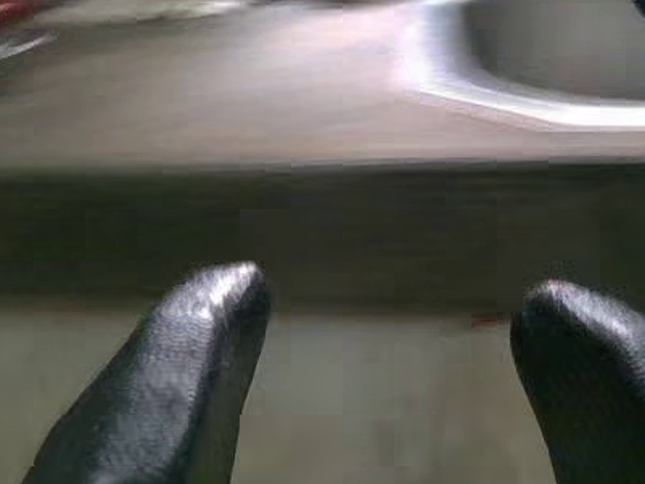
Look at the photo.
> What's the distance to pixel [195, 97] from the camera position (cm)? No need to be exact. Just the number.
41
> Is pixel [462, 139] nearer the camera than pixel [576, 383] is?
nope
> Pixel [365, 61]: more than 100cm from the lens or not?
nope
> which one closer to camera, pixel [10, 359] or pixel [484, 16]?
pixel [10, 359]
> What's the distance to pixel [501, 148] from the camera position (cm)? No need to be exact. Just the number.
28
> What is the direct line distance between pixel [195, 97] and pixel [10, 359] (cm)? No need to be exact. Just the number.
19
> Estimate the true distance between pixel [576, 383] and pixel [365, 61]. Measure in cm. No need to be exact. Just the number.
40
> I need the actual distance from pixel [501, 148] to pixel [484, 16], not the on-screen one. Measure in cm. No need to be exact. Just the number.
46
